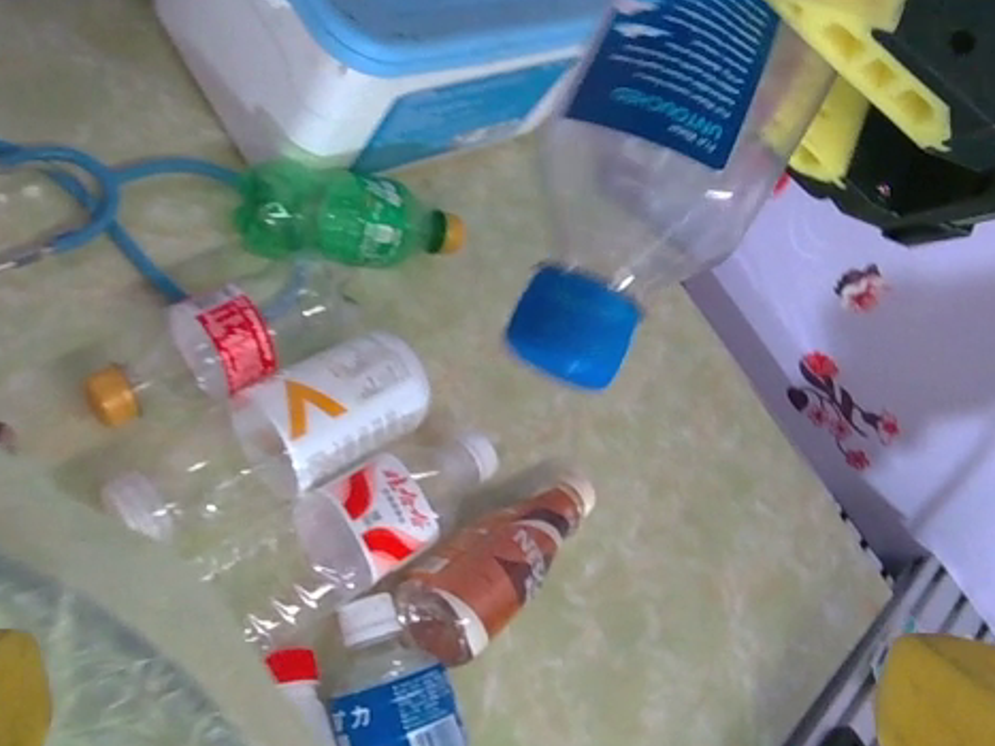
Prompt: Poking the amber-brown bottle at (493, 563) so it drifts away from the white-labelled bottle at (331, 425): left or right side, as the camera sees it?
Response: left

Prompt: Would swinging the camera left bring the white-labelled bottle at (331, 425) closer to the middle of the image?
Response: yes

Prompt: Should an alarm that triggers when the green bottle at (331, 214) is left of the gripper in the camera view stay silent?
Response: no

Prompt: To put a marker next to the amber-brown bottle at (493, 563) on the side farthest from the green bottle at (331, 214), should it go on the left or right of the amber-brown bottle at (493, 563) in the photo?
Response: right

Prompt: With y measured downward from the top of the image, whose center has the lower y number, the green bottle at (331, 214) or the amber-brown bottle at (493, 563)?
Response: the green bottle

